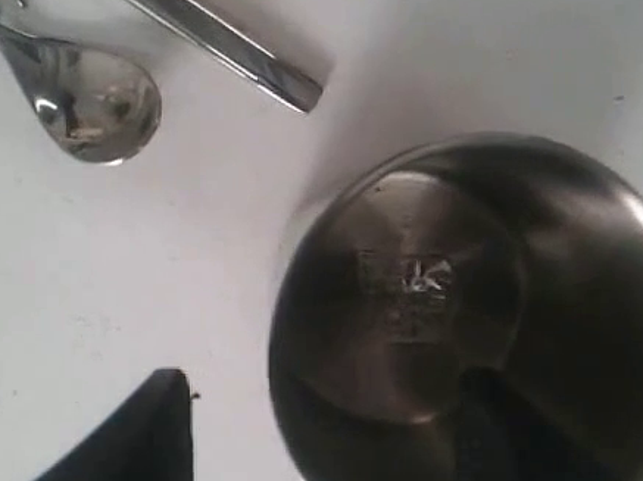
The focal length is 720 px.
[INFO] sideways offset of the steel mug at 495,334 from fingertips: Right by 50 millimeters.
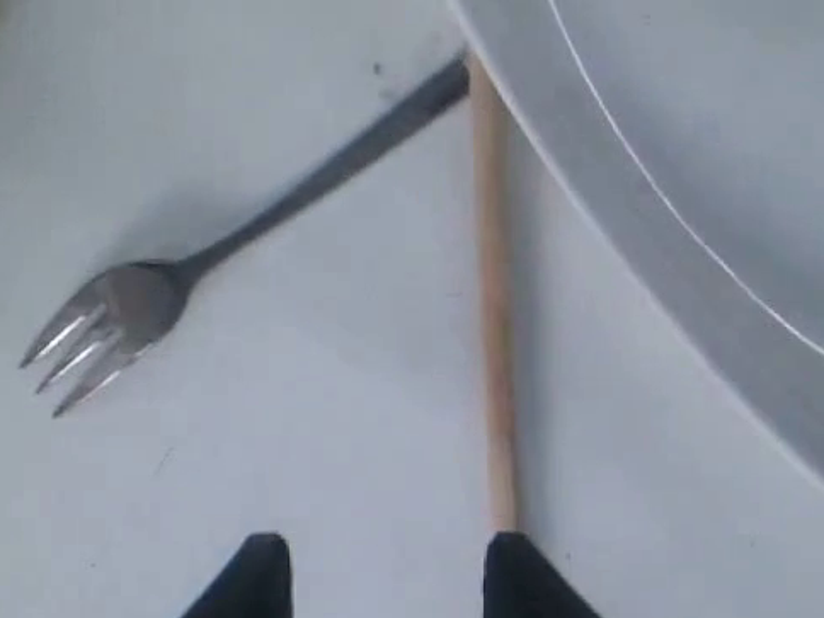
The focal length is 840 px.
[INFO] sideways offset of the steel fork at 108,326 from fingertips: Left by 72 millimeters.
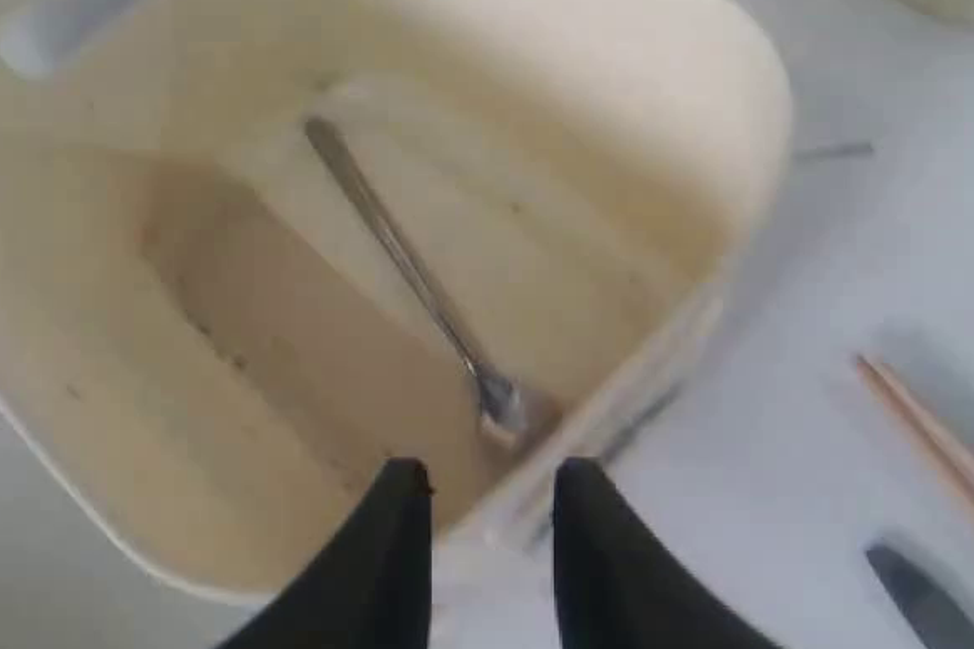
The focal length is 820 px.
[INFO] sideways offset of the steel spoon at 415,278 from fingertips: Left by 29 millimeters.
